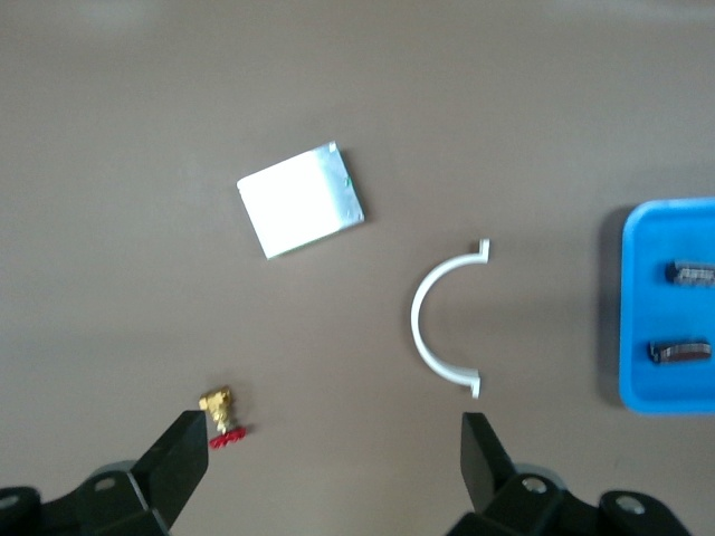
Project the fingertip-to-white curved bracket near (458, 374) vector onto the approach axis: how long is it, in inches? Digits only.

15.1

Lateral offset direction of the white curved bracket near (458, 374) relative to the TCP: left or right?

right

